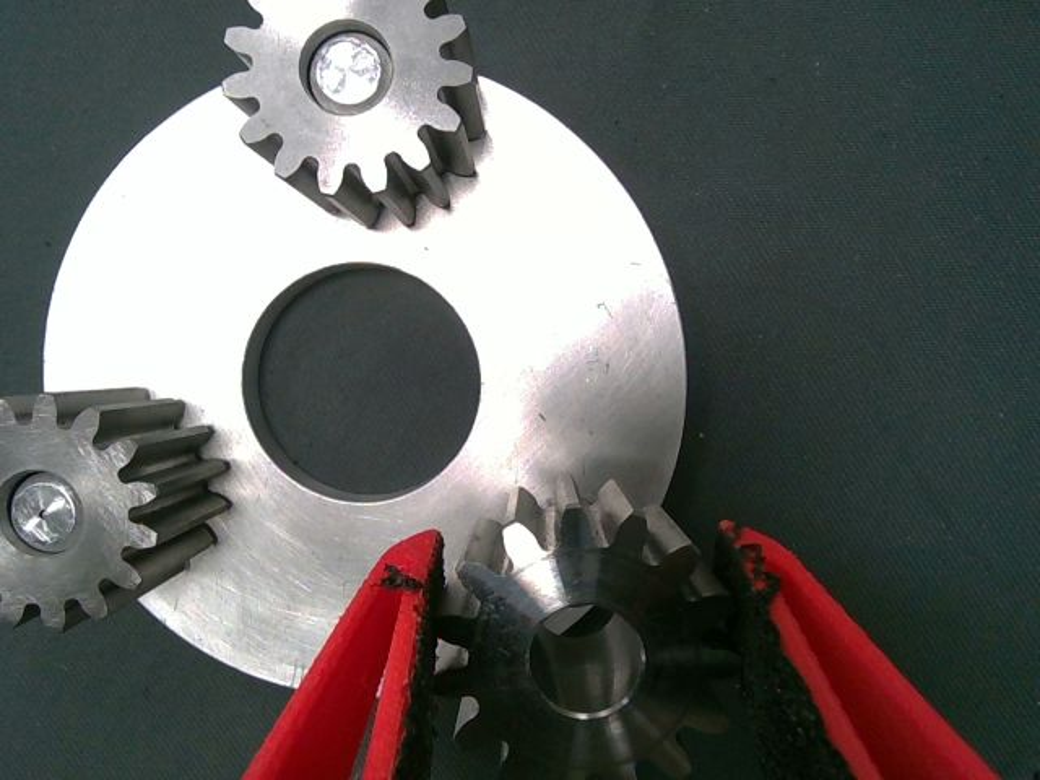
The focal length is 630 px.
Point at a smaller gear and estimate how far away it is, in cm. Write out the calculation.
Location: (623, 626)
Endpoints: (441, 629), (717, 629)
Span in the image = 717 - 441 = 276 px
Physical span ≈ 3.8 cm
Depth = focal length * physical span / span in the image = 630 * 3.8 / 276 = 8.7 cm
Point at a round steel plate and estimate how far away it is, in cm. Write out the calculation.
Location: (543, 255)
Endpoints: (186, 421), (630, 198)
Span in the image = sqrt((630 - 186)^2 + (421 - 198)^2) = 497 px
Physical span ≈ 10.6 cm
Depth = focal length * physical span / span in the image = 630 * 10.6 / 497 = 13.4 cm
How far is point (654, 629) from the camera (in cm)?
8.2
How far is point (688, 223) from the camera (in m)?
0.14
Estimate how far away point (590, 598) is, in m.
0.08
